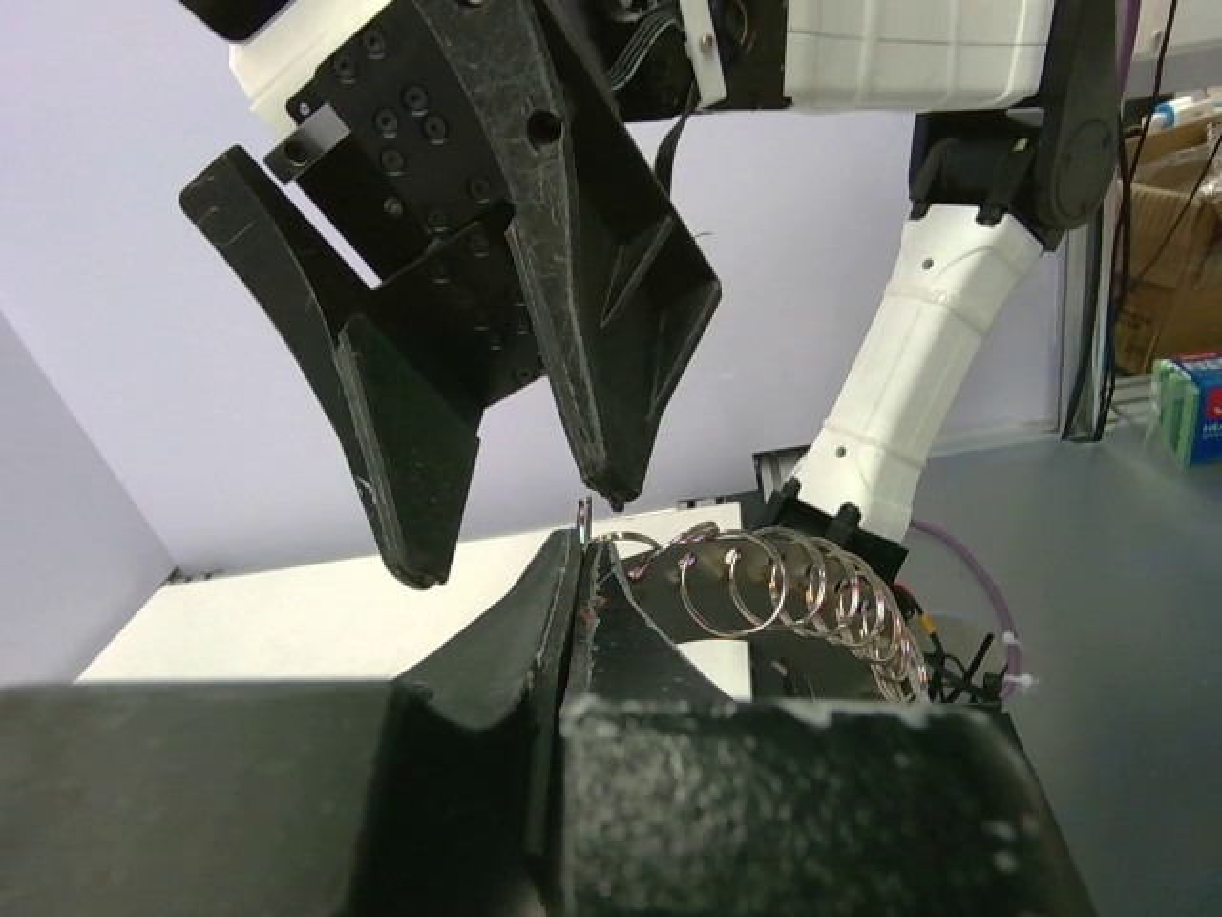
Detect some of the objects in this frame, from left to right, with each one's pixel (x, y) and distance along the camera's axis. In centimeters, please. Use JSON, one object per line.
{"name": "cardboard box", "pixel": [1156, 323], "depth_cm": 74.4}
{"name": "green and blue box", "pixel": [1186, 392], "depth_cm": 59.7}
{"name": "cardboard box", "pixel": [1192, 256], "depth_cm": 69.5}

